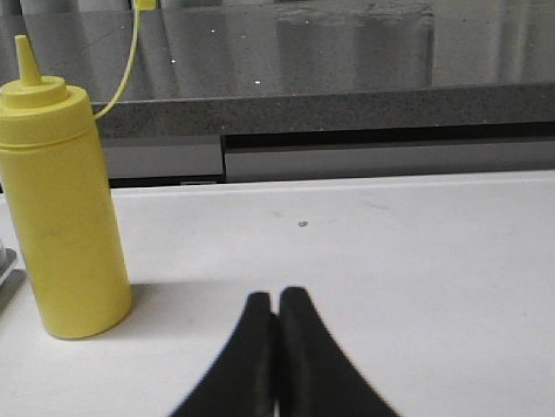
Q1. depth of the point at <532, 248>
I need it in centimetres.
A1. 46.9 centimetres

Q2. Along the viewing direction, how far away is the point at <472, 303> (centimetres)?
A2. 41.3 centimetres

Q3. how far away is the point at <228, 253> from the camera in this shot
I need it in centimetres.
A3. 49.1 centimetres

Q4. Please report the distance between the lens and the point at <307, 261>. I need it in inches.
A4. 18.6 inches

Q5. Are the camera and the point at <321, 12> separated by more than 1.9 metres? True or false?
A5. False

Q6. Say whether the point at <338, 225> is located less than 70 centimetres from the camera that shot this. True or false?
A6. True

